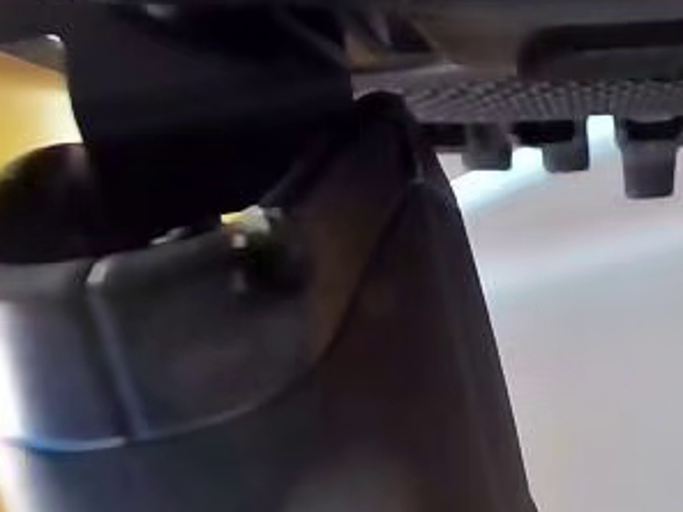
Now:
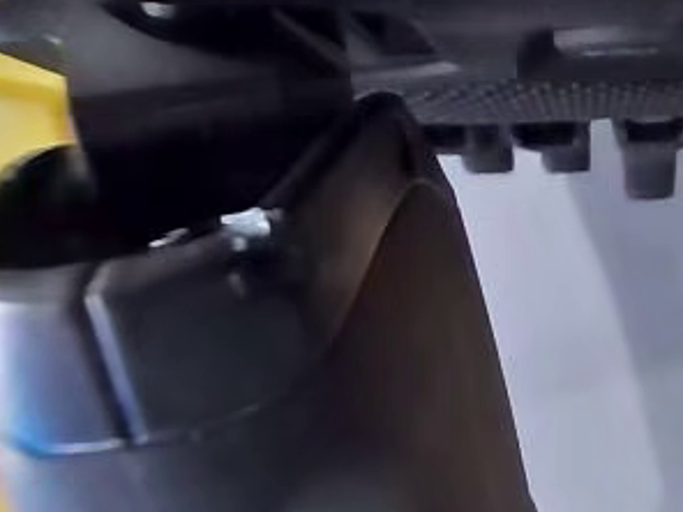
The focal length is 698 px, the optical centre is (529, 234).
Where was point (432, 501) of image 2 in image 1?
on the gripper
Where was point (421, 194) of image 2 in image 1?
on the gripper
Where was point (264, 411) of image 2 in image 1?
on the gripper
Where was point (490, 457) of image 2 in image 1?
on the gripper
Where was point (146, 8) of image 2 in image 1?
on the gripper
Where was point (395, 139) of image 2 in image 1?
on the gripper
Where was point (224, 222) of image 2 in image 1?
on the gripper
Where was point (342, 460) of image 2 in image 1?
on the gripper
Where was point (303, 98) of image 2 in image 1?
on the gripper
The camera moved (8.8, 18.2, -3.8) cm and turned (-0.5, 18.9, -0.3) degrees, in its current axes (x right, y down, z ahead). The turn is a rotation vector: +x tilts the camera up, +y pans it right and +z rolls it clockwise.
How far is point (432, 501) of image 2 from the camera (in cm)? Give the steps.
Same point in image 1: it moves with the camera, so can't triangulate
Depth by eye ≈ 7.2 cm
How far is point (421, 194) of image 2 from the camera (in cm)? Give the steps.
Same point in image 1: it moves with the camera, so can't triangulate
Depth by eye ≈ 7.9 cm
